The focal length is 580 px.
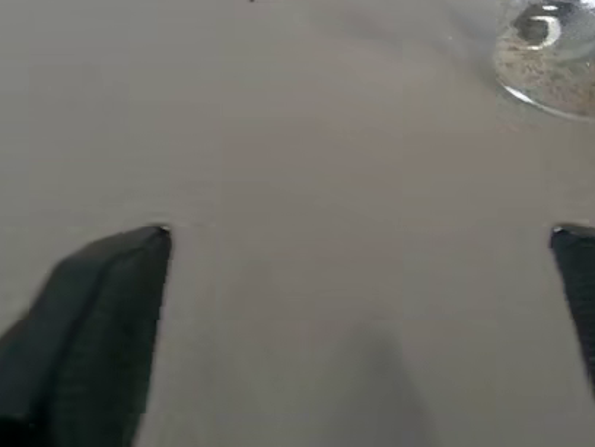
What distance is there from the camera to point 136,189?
0.485 feet

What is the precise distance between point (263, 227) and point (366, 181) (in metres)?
0.036

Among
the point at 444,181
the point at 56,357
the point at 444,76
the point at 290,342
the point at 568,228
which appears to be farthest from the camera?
the point at 444,76

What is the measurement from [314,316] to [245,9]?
0.147 metres

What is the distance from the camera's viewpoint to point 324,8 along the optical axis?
0.790ft

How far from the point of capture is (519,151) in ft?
0.619

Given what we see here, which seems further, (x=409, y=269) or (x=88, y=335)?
(x=409, y=269)

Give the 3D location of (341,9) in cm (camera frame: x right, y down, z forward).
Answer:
(1.9, -9.1, 24.2)

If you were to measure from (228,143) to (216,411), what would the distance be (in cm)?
8.3

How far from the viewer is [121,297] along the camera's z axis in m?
0.077

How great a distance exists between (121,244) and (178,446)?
0.038 m

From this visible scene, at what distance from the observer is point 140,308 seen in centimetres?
8.6

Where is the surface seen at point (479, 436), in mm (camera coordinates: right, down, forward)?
(36, 42, 113)

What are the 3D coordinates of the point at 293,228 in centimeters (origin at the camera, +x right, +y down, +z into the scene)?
(-0.1, 0.1, 14.7)

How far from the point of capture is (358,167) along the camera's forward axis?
0.169 meters

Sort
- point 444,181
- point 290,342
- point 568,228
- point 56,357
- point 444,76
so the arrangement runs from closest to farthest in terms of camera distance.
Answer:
point 56,357
point 568,228
point 290,342
point 444,181
point 444,76

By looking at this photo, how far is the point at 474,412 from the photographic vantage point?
117 millimetres

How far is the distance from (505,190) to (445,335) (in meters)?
0.062

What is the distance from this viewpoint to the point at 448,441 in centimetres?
11.2

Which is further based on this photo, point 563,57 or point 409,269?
point 563,57

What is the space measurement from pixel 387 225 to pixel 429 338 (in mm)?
35

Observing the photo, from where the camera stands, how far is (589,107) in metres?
0.213

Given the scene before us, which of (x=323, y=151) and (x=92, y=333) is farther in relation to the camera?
(x=323, y=151)
